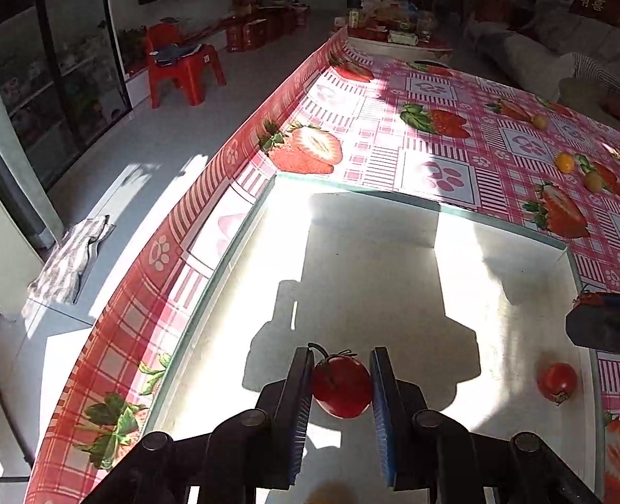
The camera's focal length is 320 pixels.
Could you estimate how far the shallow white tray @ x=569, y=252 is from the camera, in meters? 0.164 m
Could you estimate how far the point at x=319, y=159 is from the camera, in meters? 0.277 m
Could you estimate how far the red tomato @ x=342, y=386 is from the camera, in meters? 0.110 m
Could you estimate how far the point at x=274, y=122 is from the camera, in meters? 0.270 m
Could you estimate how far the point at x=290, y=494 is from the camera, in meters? 0.112 m
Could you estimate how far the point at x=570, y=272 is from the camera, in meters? 0.156 m
